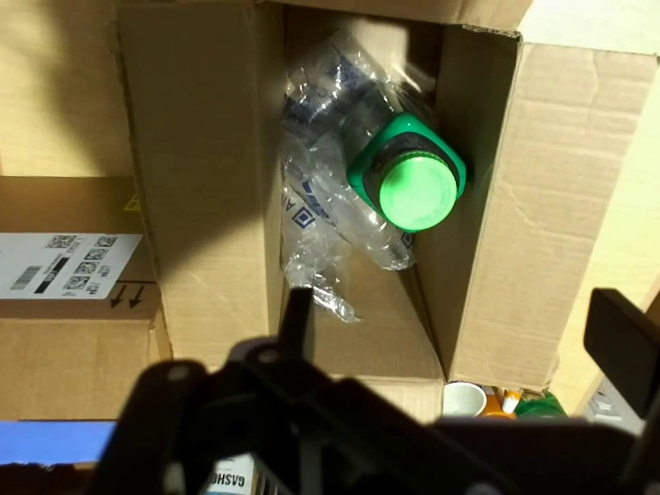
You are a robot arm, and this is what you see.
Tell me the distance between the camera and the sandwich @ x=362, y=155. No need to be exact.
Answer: No sandwich in this image
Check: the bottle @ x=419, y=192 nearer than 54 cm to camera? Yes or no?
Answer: Yes
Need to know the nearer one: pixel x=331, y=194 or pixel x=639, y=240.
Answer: Pixel x=331, y=194
